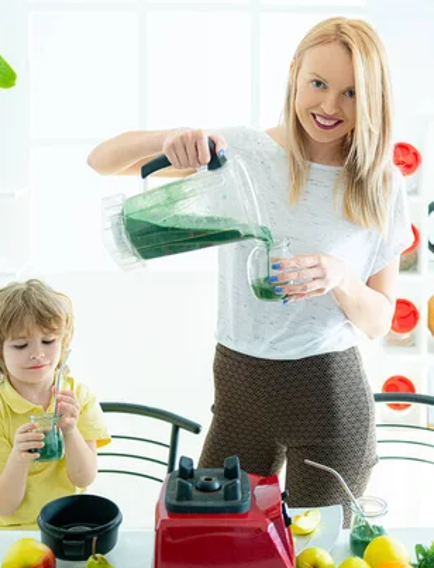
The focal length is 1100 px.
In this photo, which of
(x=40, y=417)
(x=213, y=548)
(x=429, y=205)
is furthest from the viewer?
(x=429, y=205)

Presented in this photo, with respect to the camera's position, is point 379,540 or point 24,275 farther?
point 24,275

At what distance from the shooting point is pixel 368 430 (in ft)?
6.98

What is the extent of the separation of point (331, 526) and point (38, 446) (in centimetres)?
48

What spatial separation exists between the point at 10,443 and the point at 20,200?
1784 millimetres

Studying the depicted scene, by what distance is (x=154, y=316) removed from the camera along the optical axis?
3.85 metres

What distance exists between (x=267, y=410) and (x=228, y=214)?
0.54 meters

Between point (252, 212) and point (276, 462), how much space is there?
66 cm

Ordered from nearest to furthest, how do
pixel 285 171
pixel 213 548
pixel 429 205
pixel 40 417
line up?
1. pixel 213 548
2. pixel 40 417
3. pixel 285 171
4. pixel 429 205

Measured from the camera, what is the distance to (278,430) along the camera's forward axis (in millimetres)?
2108

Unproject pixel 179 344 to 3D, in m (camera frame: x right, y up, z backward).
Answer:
(-0.13, -0.21, -3.87)

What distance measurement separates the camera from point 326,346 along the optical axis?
2.08 m

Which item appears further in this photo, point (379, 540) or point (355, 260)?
point (355, 260)

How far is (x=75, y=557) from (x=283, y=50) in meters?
2.53

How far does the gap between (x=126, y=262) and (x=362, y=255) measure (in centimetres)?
56

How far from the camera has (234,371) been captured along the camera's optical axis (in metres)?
2.12

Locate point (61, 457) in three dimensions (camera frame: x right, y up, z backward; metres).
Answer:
(-0.27, -0.30, -1.90)

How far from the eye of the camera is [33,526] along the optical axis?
203cm

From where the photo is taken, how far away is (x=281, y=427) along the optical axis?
6.90 ft

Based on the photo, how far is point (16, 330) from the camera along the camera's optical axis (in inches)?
80.1

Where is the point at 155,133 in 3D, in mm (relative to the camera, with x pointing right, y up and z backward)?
(-110, 272, -1993)

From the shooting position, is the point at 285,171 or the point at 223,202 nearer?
the point at 223,202

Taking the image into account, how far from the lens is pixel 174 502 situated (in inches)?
58.2
